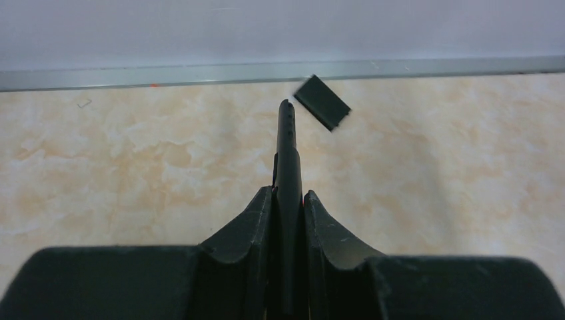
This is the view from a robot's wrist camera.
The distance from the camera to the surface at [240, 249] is 7.8cm.
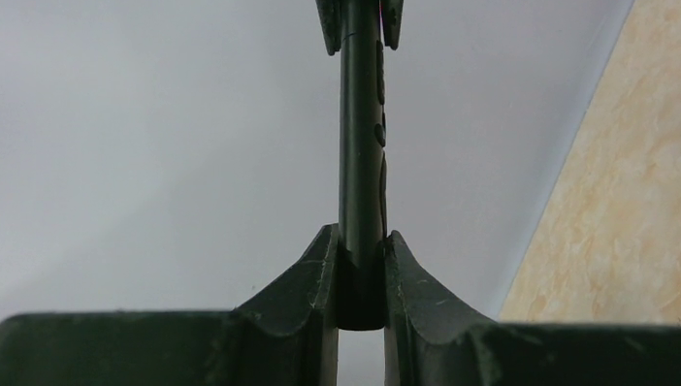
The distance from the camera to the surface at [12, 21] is 55.6cm.
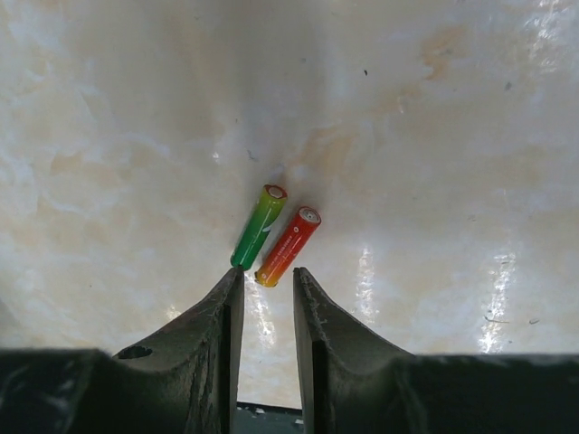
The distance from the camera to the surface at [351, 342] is 8.0cm.
